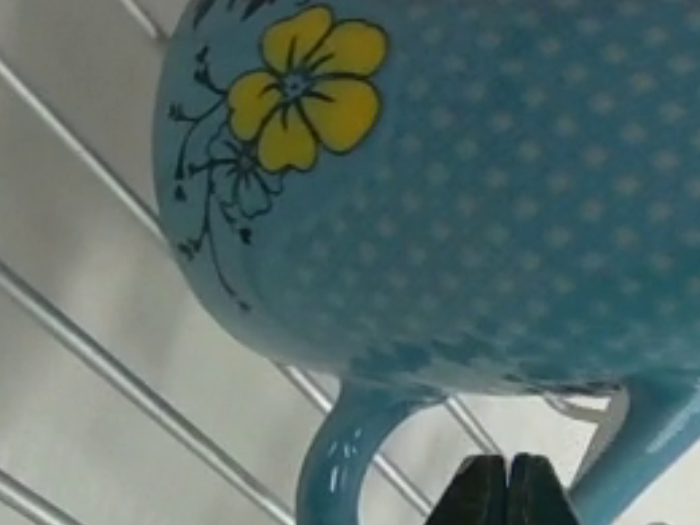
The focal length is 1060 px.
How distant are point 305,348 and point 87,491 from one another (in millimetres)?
87

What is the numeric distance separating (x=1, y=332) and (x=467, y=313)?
10.4 cm

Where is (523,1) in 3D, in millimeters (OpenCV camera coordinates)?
(23, -34, 138)

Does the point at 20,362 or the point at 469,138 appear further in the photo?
the point at 20,362

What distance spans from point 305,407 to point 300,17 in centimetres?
13.8

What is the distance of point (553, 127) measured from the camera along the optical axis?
0.430 feet

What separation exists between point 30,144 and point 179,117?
0.058 m

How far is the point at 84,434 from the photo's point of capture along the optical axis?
0.222 m

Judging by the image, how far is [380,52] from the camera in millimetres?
145

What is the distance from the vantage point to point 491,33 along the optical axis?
0.454 ft

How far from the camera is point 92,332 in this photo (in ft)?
0.730

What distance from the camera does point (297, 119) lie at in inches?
5.89

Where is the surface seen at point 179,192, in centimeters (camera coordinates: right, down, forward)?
(-2.5, -1.0, 16.3)

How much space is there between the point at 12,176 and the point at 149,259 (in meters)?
0.036

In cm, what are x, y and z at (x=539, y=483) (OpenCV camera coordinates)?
(2.3, 2.7, 12.4)

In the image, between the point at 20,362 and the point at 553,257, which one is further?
the point at 20,362

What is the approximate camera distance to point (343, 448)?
167 millimetres

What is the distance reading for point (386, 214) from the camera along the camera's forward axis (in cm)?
14.2

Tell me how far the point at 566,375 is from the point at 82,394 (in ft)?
0.376

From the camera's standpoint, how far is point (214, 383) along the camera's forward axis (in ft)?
0.814
